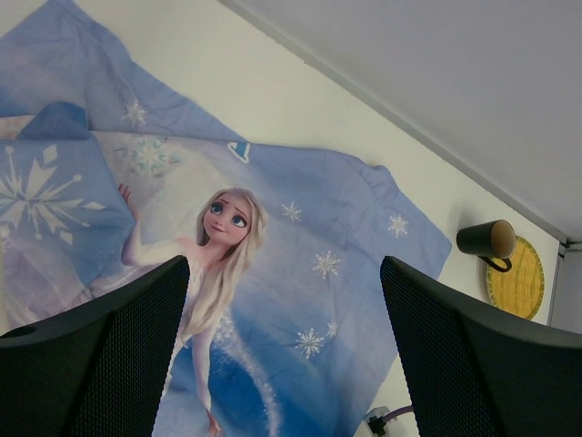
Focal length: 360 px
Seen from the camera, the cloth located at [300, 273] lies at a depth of 20.3 inches.
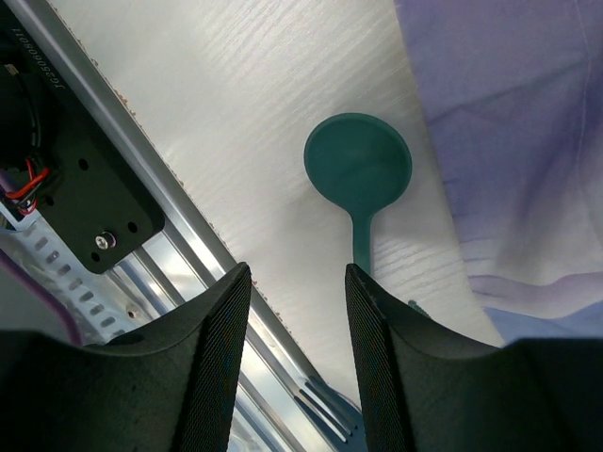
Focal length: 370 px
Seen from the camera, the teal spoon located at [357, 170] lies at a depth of 5.6 inches.
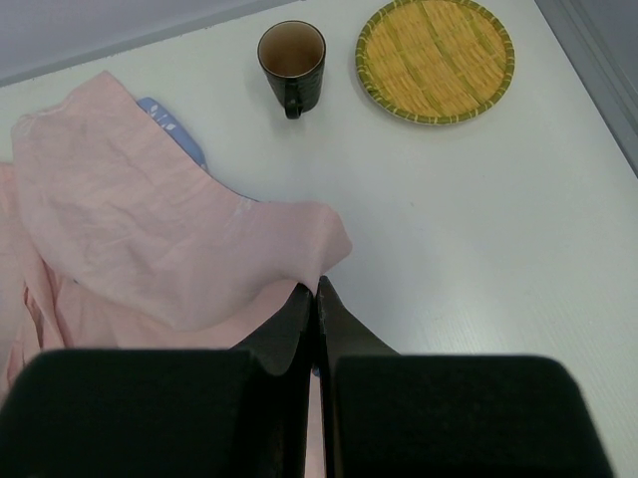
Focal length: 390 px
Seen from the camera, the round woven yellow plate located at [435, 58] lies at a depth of 17.9 inches.
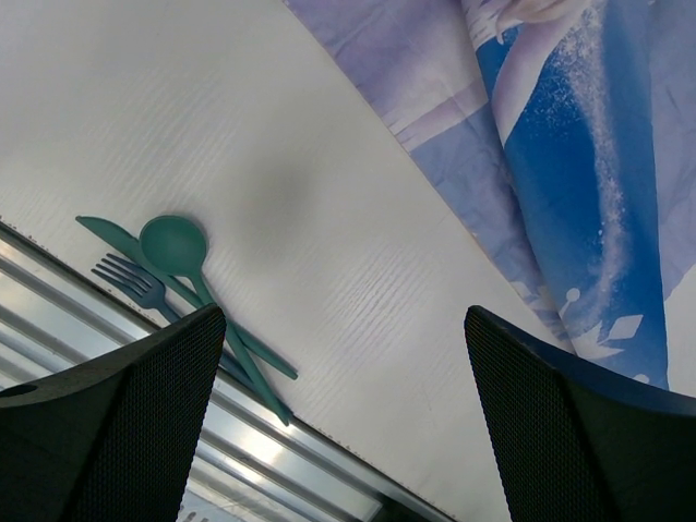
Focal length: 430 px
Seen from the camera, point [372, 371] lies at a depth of 13.1 inches.
